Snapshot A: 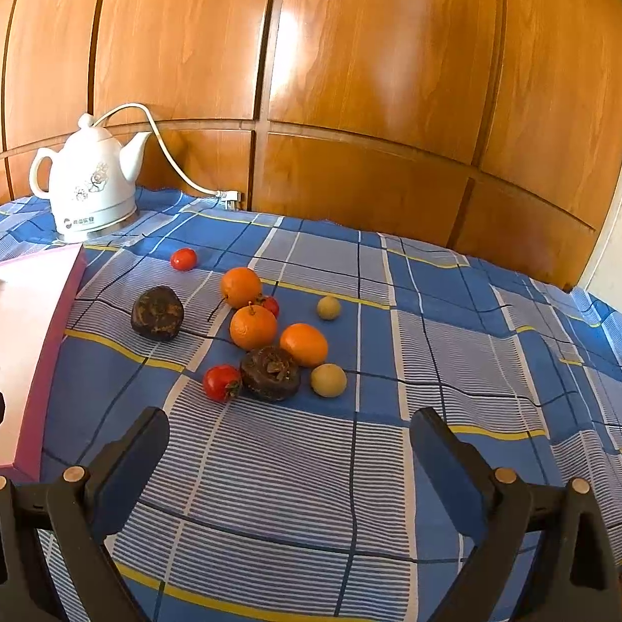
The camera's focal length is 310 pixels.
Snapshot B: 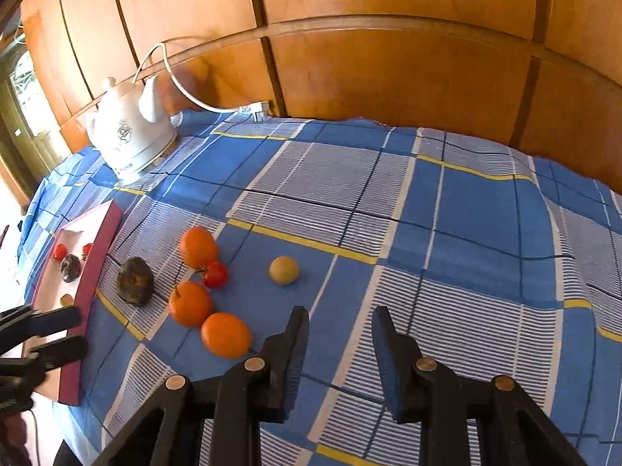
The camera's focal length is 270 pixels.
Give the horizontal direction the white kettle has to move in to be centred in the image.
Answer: Right
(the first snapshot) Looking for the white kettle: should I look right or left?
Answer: Left
